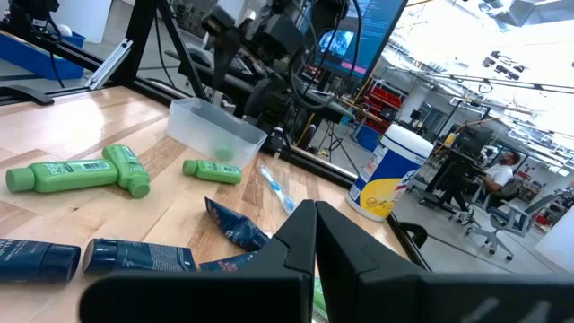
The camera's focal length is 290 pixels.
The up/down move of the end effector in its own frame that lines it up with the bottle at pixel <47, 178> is 6 cm down.
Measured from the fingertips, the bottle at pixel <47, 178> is 32 cm away.
